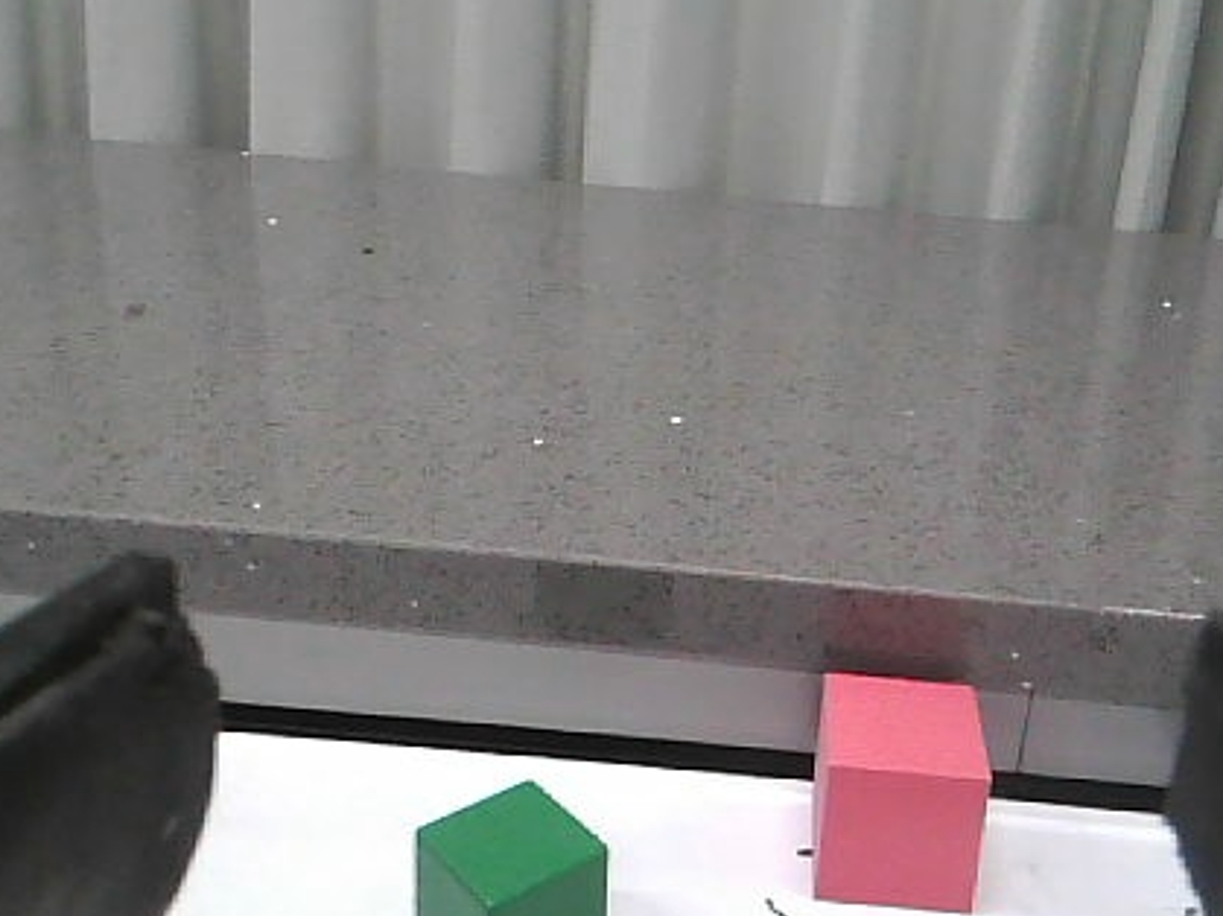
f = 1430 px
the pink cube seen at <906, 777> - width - 2.4 inches.
